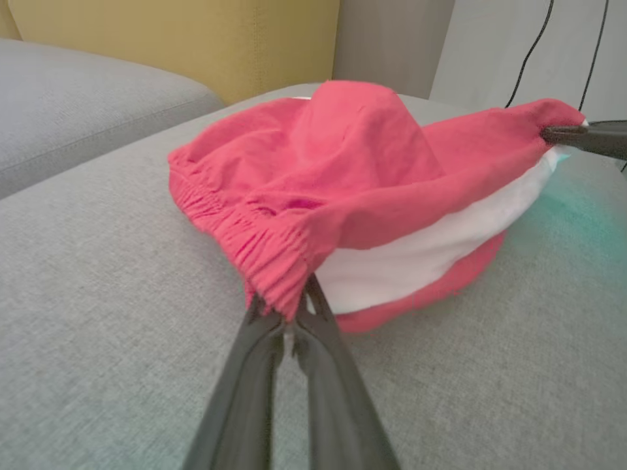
If I'm looking through this camera, how far away is the spot at (79, 293)?
1) 263 mm
2) 154 mm
2
Which has the lower depth value, the spot at (503, 149) or the spot at (597, 164)?
1) the spot at (503, 149)
2) the spot at (597, 164)
1
So how far away from us is the spot at (131, 363) in this picture?
1) 128 mm
2) 204 mm
1
Depth comparison between the spot at (467, 408) and the spot at (476, 100): which is farther?
1) the spot at (476, 100)
2) the spot at (467, 408)
1
Estimate the camera's range to the spot at (70, 448).
1) 101 mm
2) 189 mm
1
The spot at (476, 100) to the spot at (79, 293), how far?
1) 1061 mm
2) 1904 mm
1
